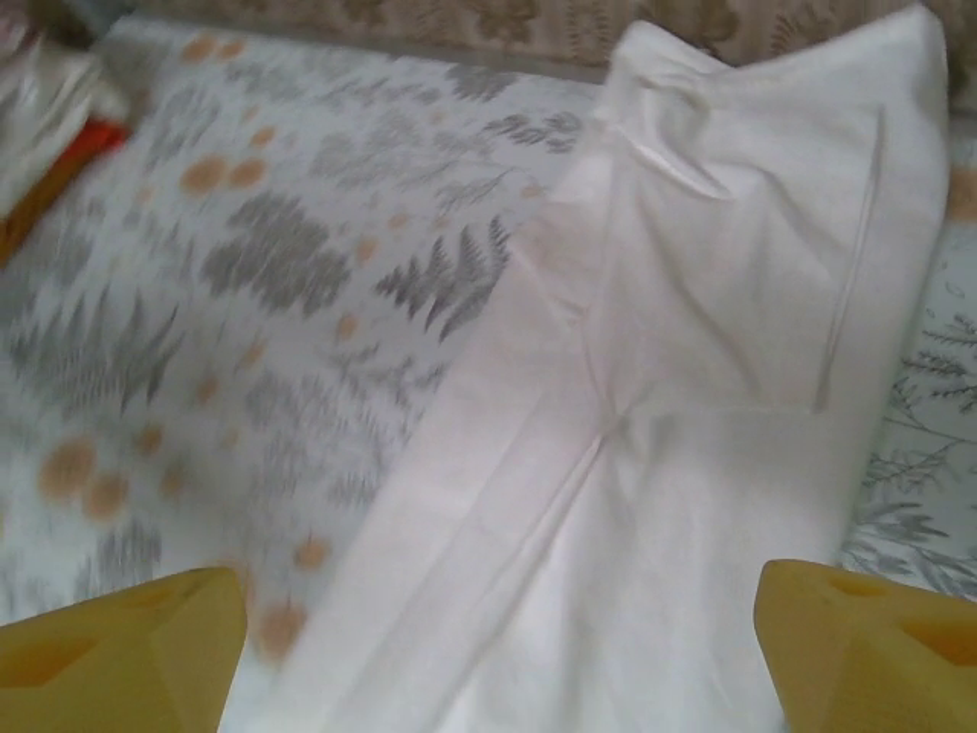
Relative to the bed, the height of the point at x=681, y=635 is 0.000 meters.
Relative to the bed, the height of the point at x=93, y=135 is 0.021 meters.
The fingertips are 0.183 meters off the bed.
